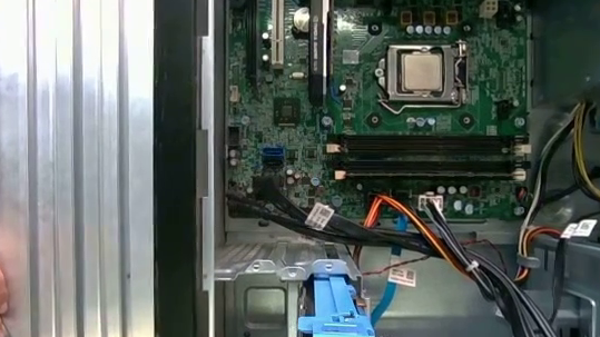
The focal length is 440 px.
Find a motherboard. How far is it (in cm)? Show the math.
Location: (377, 36)
Opposite edges: (228, 71), (528, 71)
Size in pixels = 528 - 228 = 300 px
Physical size ≈ 24.4 cm
Distance = focal length · physical size / size in pixels = 440 · 24.4 / 300 = 35.8 cm
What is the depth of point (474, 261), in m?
0.305
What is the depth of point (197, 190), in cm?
20.6
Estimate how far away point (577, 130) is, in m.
0.338
